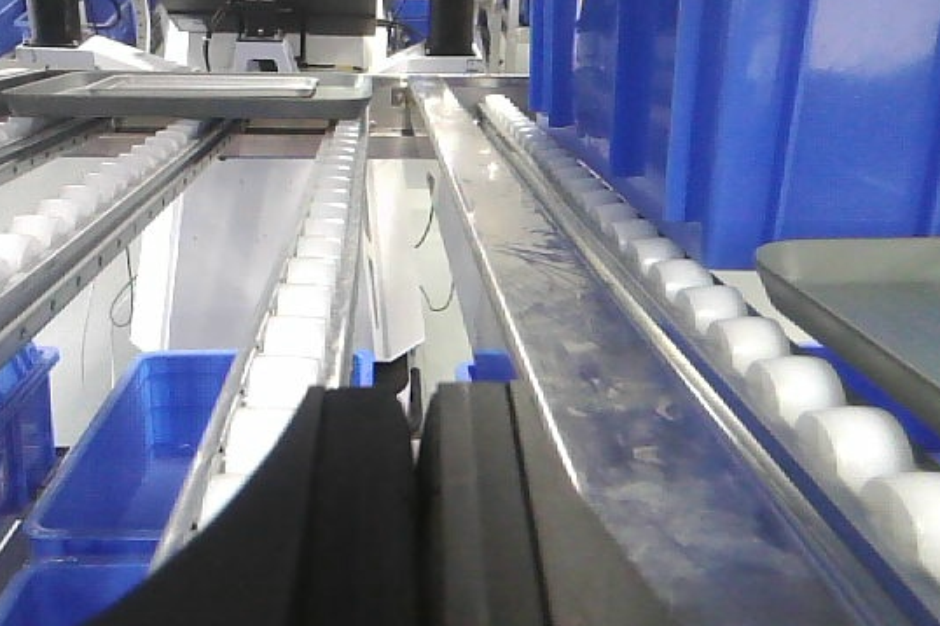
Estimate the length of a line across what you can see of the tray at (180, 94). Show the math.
Actual size ≈ 34.7 cm
Endpoints: (4, 94), (369, 96)
Size in pixels = √((369 − 4)² + (96 − 94)²) = 365 px
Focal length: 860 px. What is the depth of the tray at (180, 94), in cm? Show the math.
Distance = focal length × actual size / size in pixels = 860 × 34.7 / 365 = 81.8 cm
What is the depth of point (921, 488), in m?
0.22
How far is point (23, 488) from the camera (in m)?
1.03
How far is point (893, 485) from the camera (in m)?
0.22
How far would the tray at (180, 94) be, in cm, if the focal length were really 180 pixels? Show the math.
Distance = focal length × actual size / size in pixels = 180 × 34.7 / 365 = 17.1 cm
